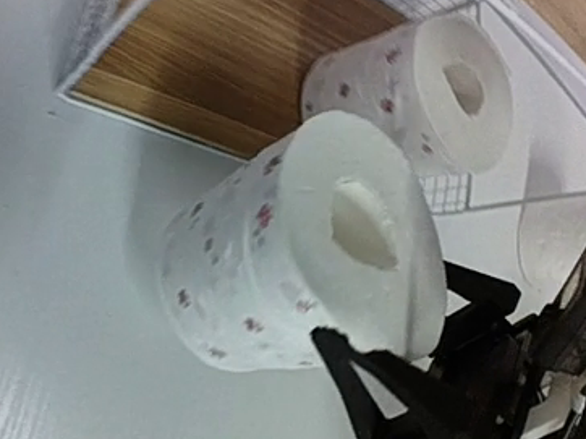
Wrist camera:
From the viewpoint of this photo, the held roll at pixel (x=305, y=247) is 21.5 cm away.
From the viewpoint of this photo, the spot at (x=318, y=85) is 39.2 cm away.
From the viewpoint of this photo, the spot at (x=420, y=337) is 24.4 cm away.
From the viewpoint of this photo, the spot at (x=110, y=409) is 31.9 cm away.
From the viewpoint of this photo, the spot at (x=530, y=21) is 18.4 cm away.
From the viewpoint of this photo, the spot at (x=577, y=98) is 76.0 cm away.
